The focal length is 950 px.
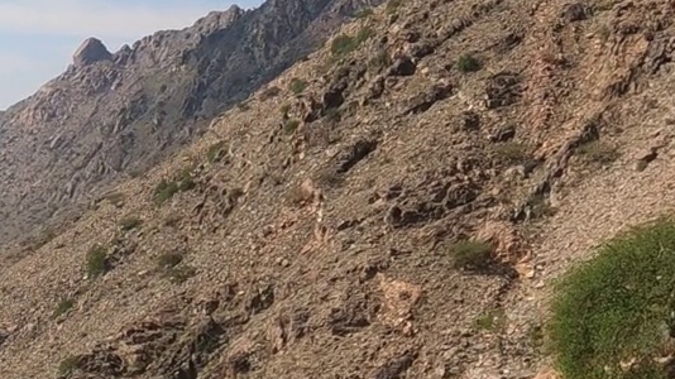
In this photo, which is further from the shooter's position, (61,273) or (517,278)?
(61,273)

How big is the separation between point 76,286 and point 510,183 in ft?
59.3

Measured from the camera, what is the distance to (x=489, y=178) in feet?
91.6

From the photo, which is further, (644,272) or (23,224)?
(23,224)

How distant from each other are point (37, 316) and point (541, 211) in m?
20.0

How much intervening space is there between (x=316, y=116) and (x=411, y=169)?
288 inches

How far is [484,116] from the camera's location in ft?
99.1

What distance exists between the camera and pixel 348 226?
1108 inches

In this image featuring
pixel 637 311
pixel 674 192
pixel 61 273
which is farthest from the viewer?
pixel 61 273

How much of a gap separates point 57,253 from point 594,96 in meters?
24.7

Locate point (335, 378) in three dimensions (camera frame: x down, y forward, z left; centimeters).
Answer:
(462, 2306, 6)

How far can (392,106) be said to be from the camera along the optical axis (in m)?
33.2

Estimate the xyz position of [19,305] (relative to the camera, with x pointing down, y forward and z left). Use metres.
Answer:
(4.65, 37.42, 12.79)

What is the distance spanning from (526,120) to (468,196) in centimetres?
361

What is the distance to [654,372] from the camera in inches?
473

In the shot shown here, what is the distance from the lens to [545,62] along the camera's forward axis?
102 feet

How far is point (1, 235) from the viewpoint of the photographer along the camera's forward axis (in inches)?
2917

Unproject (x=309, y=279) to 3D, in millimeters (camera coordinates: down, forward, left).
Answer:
(2602, 27125, 836)

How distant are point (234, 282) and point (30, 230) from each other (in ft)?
148

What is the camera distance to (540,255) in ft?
80.8

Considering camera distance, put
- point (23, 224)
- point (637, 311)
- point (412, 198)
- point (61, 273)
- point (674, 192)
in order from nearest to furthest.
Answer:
point (637, 311), point (674, 192), point (412, 198), point (61, 273), point (23, 224)

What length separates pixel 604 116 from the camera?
27338 millimetres

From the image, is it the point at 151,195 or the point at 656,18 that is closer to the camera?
the point at 656,18
